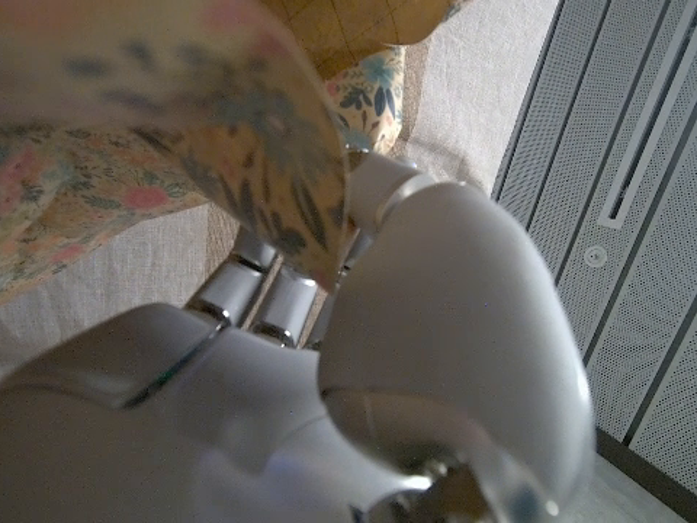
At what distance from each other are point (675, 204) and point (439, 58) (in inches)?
36.36

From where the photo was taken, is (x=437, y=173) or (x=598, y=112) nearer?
(x=437, y=173)

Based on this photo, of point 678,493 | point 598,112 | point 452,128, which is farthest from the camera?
point 598,112

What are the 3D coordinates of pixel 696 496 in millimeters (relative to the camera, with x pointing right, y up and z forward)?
(957, -596, 807)

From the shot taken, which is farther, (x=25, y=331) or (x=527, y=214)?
(x=527, y=214)

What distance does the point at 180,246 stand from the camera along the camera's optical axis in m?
0.49

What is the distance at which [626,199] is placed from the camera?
1.03 metres

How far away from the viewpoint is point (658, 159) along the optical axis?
38.27 inches

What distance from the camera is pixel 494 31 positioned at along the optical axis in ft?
1.98

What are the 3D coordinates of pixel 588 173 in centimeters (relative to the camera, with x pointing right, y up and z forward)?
(89.0, 29.9, 114.5)

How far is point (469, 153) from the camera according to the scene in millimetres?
661

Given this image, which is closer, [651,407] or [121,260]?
[121,260]

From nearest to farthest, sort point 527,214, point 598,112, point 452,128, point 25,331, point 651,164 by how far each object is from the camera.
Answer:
1. point 25,331
2. point 452,128
3. point 651,164
4. point 598,112
5. point 527,214

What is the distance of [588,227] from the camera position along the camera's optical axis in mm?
1126

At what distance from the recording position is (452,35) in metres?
0.57

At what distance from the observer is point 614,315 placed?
1028 millimetres

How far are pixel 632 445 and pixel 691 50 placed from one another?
44.84 inches

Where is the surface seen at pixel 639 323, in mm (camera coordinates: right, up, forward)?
(936, -183, 969)

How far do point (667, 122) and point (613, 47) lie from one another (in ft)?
1.16

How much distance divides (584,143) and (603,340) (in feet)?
2.21

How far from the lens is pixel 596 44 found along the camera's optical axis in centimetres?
117.4

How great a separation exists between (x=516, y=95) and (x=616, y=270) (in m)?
0.75

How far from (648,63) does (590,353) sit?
91.9 centimetres
